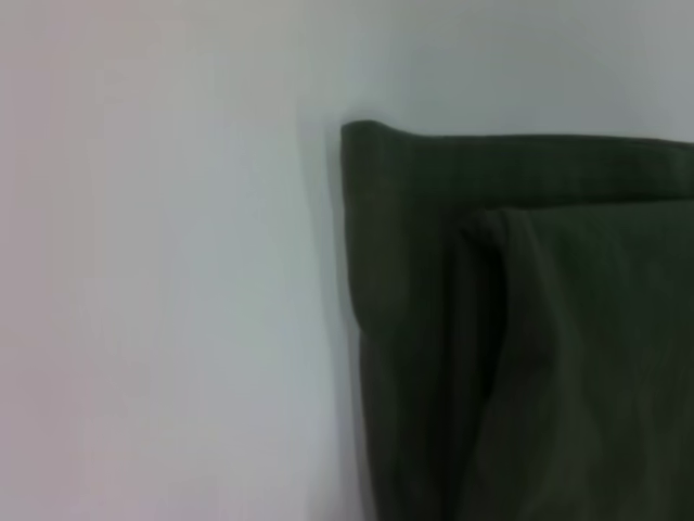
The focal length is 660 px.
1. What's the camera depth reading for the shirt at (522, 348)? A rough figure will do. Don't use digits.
Nineteen centimetres.
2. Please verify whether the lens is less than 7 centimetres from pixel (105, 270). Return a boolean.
False
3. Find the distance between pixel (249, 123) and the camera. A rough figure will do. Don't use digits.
Twenty centimetres.
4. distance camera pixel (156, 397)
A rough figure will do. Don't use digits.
Seventeen centimetres.
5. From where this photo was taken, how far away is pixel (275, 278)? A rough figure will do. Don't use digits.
Nineteen centimetres.
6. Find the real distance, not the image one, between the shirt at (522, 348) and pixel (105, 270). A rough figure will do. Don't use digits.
Twelve centimetres.
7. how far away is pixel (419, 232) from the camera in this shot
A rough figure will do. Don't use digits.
Twenty-one centimetres.
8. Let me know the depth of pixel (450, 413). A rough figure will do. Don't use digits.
Twenty centimetres.
